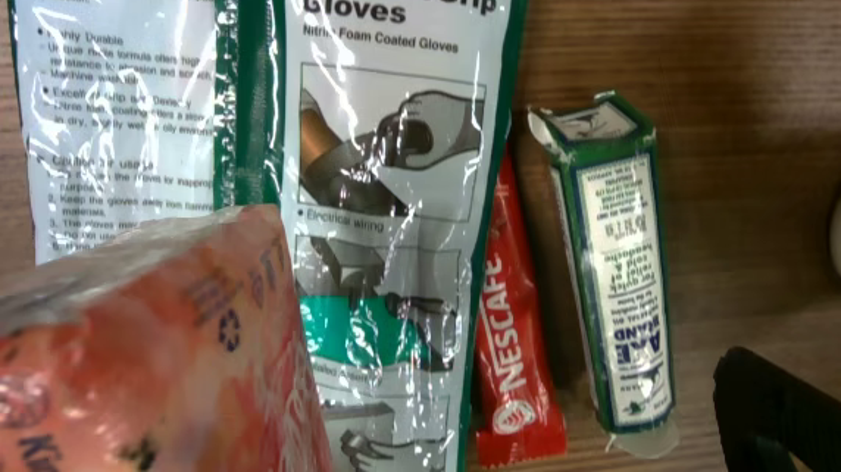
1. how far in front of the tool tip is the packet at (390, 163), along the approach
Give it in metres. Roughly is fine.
Close to 0.05 m.
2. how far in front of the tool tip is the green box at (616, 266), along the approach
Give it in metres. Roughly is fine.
Close to 0.04 m.
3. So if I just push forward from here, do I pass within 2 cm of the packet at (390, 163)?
no
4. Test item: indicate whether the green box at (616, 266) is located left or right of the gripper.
Right!
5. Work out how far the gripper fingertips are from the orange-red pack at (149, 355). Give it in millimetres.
The fingertips are 59 mm from the orange-red pack at (149, 355).
